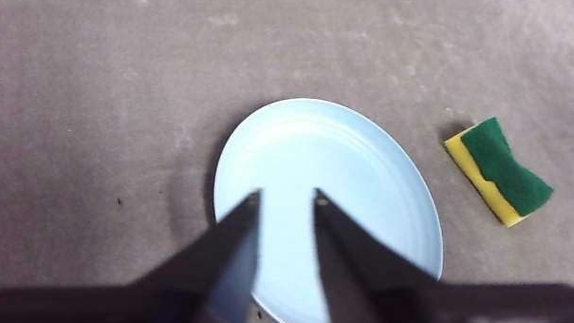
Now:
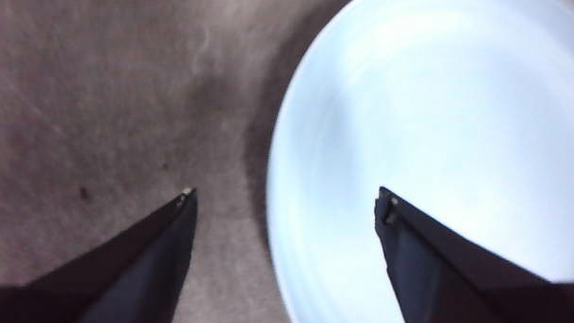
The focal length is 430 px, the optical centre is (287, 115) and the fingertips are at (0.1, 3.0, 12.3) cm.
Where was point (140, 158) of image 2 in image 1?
[148, 186]
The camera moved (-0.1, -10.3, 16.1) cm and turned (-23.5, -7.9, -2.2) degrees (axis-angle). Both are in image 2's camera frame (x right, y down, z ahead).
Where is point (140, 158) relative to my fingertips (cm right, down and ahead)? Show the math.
Match in image 1: (148, 186)
Lens distortion: small
Without the rotation = (148, 186) rotated by (23.5, 7.9, 2.2) degrees = (211, 3)
Disparity in y = 3 - 158 = -155 px
Pixels from centre = 3 - 115 = -112 px
Depth = (focal length * move down - pixels from centre * move ahead) / disparity = (430 * (-10.3) - (-112) * 16.1) / (-155) = (-4429 - (-1803.2)) / (-155) = -2625.8 / (-155) = 16.9 cm
Right of the camera = (x - centre x) * depth / focal length = (140 - 287) * 16.9 / 430 = -5.8 cm
Down from the camera = (y - centre y) * depth / focal length = (158 - 115) * 16.9 / 430 = 1.7 cm
From the fingertips = (right, down, depth) - fingertips = (-5.8, 1.7, 16.9) - (0.1, 3.0, 12.3) = (-5.9, -1.3, 4.6) cm
Between the fingers? no
